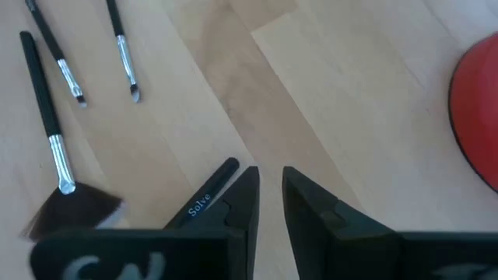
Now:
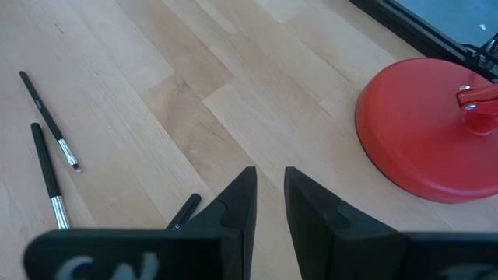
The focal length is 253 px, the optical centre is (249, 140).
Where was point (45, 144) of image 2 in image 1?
[40, 63]
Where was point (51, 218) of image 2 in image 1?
[50, 162]
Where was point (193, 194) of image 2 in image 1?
[229, 159]
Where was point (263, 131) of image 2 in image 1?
[327, 87]
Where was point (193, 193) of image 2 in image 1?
[229, 157]
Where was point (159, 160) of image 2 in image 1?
[189, 107]
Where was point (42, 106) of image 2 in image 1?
[35, 8]
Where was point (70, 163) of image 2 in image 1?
[73, 94]
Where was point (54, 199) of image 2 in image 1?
[52, 139]
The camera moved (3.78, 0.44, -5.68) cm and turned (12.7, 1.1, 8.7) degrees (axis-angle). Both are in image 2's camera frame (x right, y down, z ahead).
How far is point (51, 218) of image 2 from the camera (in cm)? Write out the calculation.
In image 1: (50, 162)
Lens distortion: small
Corrected for the turn = (50, 162) rotated by (-12.7, -1.1, -8.7) degrees = (40, 255)
Disparity in y = 255 - 218 = 37 px
Pixels from centre = 255 - 140 = 115 px
Depth = (focal length · move down - pixels from centre · move ahead) / disparity = (253 · 0.44 - 115 · (-5.68)) / 37 = (111.32 - (-653.2)) / 37 = 764.52 / 37 = 20.7 cm
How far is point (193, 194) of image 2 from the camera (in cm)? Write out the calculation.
In image 1: (229, 159)
Lens distortion: small
Corrected for the turn = (229, 159) rotated by (-12.7, -1.1, -8.7) degrees = (231, 221)
Disparity in x = 231 - 193 = 38 px
Pixels from centre = 231 - 249 = -18 px
Depth = (focal length · move right - pixels from centre · move ahead) / disparity = (253 · 3.78 - (-18) · (-5.68)) / 38 = (956.34 - 102.24) / 38 = 854.1 / 38 = 22.5 cm
